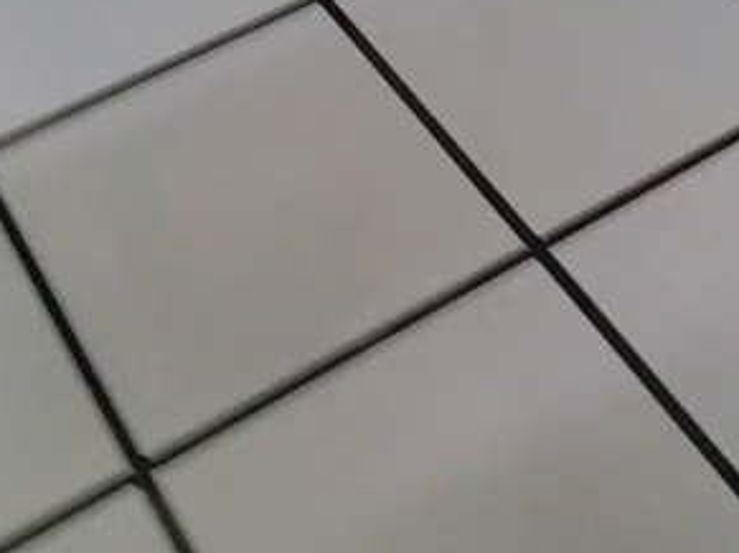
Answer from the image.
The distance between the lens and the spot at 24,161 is 0.26 meters.
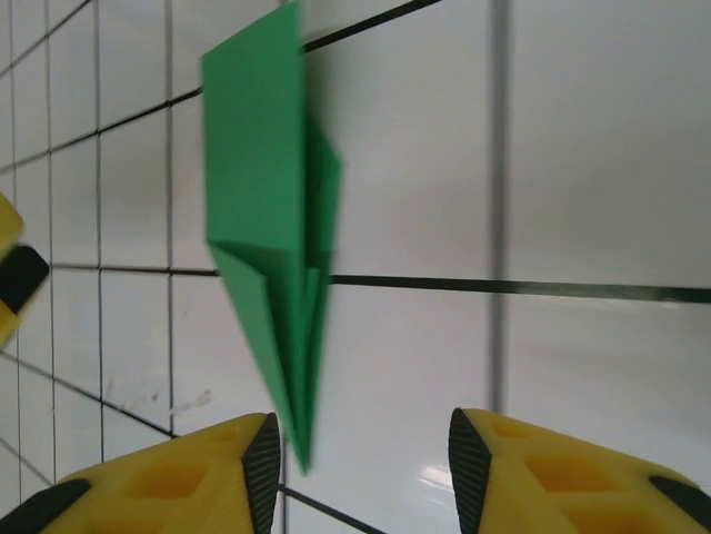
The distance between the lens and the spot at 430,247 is 0.16 meters.
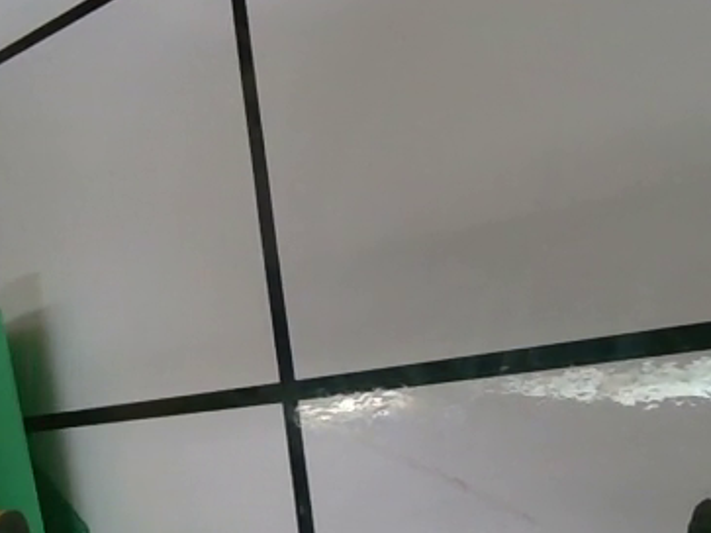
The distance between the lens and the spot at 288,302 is 0.15 meters.
